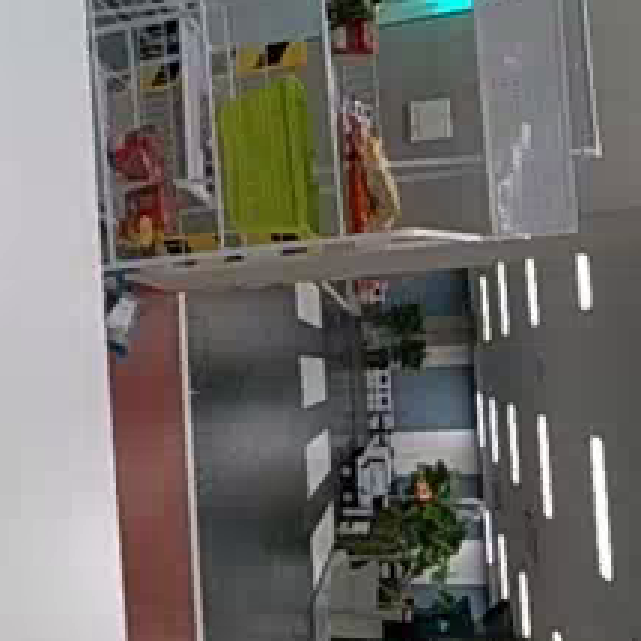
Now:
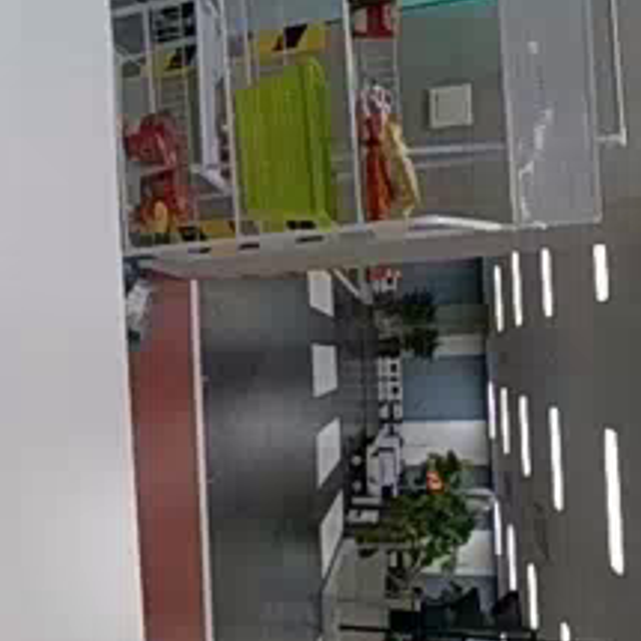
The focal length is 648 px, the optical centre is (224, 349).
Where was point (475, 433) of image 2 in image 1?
[464, 443]
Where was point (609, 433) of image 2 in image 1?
[596, 441]
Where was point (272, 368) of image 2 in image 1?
[260, 380]
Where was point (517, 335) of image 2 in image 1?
[504, 345]
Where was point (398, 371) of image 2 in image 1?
[386, 382]
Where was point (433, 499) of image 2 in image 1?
[423, 509]
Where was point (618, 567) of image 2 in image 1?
[607, 575]
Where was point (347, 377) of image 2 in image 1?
[336, 388]
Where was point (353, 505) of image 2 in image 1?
[343, 516]
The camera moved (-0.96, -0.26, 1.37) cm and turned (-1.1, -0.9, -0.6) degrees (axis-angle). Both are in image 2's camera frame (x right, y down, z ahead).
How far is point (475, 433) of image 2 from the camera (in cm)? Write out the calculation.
In image 1: (464, 443)
Lens distortion: small
With the camera's turn undone = (464, 443) rotated by (1.1, 0.9, 0.6) degrees = (474, 433)
Disparity in x = 474 - 475 = -1 px, too small to triangulate
Estimated depth ~ 746.7 cm
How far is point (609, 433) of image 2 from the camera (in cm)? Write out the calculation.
In image 1: (596, 441)
Lens distortion: small
With the camera's turn undone = (596, 441) rotated by (1.1, 0.9, 0.6) degrees = (608, 433)
Disparity in x = 608 - 609 = -1 px, too small to triangulate
Estimated depth ~ 586.3 cm
